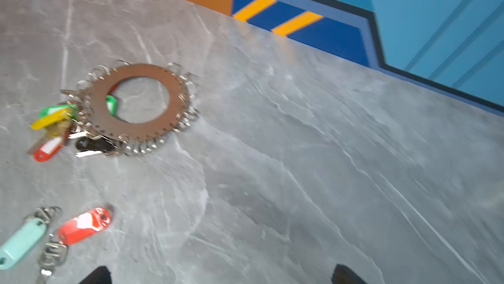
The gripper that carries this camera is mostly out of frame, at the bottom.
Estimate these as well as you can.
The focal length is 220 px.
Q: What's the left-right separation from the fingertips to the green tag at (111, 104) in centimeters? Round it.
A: Left by 15 centimeters
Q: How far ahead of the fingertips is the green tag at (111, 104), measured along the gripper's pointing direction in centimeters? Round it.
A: 25 centimeters
